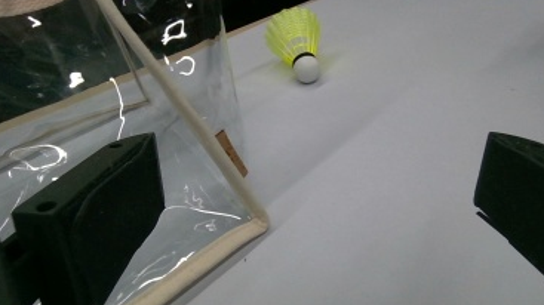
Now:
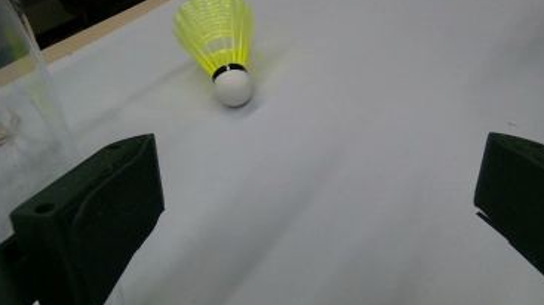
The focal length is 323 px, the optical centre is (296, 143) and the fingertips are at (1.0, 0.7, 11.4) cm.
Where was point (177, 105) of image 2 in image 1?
[264, 83]
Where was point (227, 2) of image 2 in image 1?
[305, 14]
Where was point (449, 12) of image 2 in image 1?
[470, 29]
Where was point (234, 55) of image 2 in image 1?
[309, 47]
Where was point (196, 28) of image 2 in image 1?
[283, 30]
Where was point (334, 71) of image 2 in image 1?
[380, 64]
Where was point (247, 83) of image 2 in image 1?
[316, 66]
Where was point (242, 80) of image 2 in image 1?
[313, 63]
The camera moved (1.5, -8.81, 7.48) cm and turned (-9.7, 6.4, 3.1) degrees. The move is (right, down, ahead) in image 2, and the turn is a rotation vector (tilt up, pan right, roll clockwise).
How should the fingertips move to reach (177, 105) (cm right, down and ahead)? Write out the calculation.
Match in image 1: (264, 83)
Lens distortion: small
Corrected for the turn = (264, 83) rotated by (9.7, -6.4, -3.1) degrees = (219, 25)
Shift in y = 25 − 105 = -80 px
Pixels from centre = 25 − 143 = -118 px
Depth = (focal length × move down − pixels from centre × move ahead) / shift = (323 × (-8.81) − (-118) × 7.48) / (-80) = (-2845.63 − (-882.64)) / (-80) = -1962.99 / (-80) = 24.5 cm
Right of the camera = (x − centre x) × depth / focal length = (177 − 296) × 24.5 / 323 = -9.0 cm
Down from the camera = (y − centre y) × depth / focal length = (105 − 143) × 24.5 / 323 = -2.9 cm
From the fingertips = (right, down, depth) − fingertips = (-9.0, -2.9, 24.5) − (1.0, 0.7, 11.4) = (-10.0, -3.6, 13.1) cm
Between the fingers? no
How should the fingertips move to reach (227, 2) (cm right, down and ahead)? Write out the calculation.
Match in image 1: (305, 14)
Lens distortion: small
Corrected for the turn = (305, 14) rotated by (9.7, -6.4, -3.1) degrees = (259, -55)
Shift in y = -55 − 2 = -57 px
Pixels from centre = -55 − 143 = -198 px
Depth = (focal length × move down − pixels from centre × move ahead) / shift = (323 × (-8.81) − (-198) × 7.48) / (-57) = (-2845.63 − (-1481.04)) / (-57) = -1364.59 / (-57) = 23.9 cm
Right of the camera = (x − centre x) × depth / focal length = (227 − 296) × 23.9 / 323 = -5.1 cm
Down from the camera = (y − centre y) × depth / focal length = (2 − 143) × 23.9 / 323 = -10.4 cm
From the fingertips = (right, down, depth) − fingertips = (-5.1, -10.4, 23.9) − (1.0, 0.7, 11.4) = (-6.1, -11.1, 12.5) cm
Between the fingers? no
